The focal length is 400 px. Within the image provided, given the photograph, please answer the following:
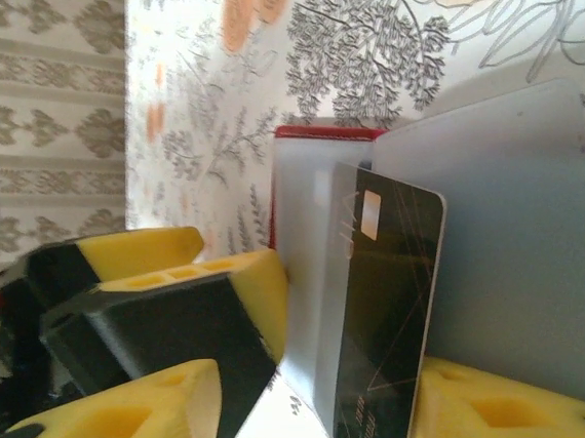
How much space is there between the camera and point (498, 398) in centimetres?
6.9

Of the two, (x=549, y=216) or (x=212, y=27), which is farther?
(x=212, y=27)

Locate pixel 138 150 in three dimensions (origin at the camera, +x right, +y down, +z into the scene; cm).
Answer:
(-17.3, -7.7, 45.4)

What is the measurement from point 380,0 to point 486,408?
0.365 ft

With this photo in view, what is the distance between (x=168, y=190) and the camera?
1.119ft

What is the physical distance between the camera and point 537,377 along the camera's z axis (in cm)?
7.4

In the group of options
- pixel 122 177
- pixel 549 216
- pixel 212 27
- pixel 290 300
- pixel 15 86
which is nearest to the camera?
pixel 549 216

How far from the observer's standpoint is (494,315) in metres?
0.080

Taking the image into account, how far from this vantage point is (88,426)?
0.219 feet

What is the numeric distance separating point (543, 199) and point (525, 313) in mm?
22

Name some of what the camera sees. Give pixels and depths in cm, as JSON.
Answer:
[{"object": "black credit card", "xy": [387, 316], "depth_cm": 9.0}, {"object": "sleeves", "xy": [510, 244], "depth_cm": 7.7}]

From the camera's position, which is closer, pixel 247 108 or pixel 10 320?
pixel 10 320

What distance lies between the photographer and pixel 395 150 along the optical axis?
4.06 inches

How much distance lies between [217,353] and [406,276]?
2.38 inches

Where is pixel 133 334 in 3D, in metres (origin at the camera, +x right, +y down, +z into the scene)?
(-0.040, 0.029, 0.101)

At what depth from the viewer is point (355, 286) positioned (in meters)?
0.105

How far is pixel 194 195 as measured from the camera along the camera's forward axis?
279 millimetres
